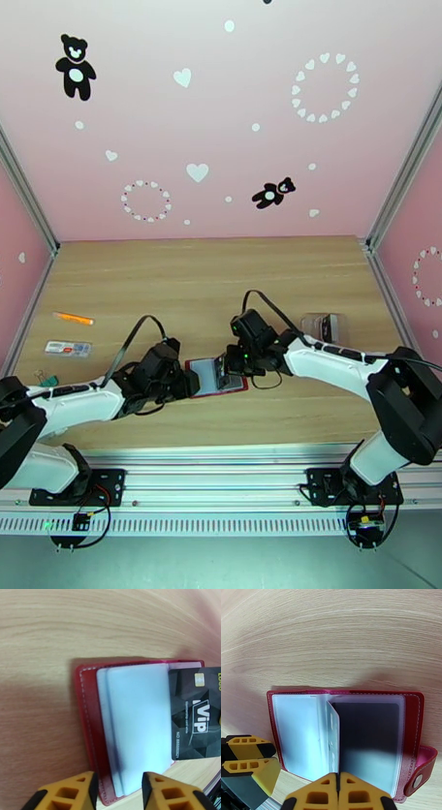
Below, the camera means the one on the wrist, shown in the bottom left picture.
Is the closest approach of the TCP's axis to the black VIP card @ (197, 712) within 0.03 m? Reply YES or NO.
NO

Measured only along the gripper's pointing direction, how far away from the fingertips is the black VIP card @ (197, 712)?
Along the tool axis, the black VIP card @ (197, 712) sits beyond the tool tip by 0.043 m.

